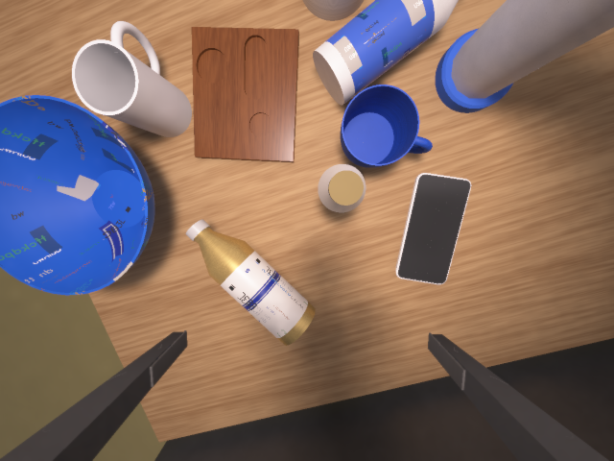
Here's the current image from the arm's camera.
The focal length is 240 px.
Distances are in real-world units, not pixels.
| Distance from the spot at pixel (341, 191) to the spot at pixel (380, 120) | 17.3cm |
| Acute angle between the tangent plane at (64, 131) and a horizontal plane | 54 degrees |
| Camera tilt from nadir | 10 degrees |
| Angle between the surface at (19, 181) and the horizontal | 55 degrees |
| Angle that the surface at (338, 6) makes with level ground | 88 degrees |
